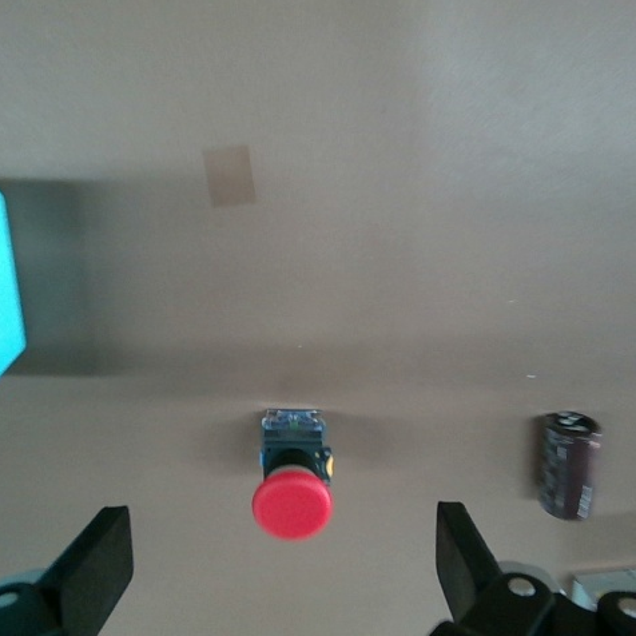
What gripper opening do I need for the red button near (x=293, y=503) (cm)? 3.8
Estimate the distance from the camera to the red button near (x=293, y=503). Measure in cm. 24.8
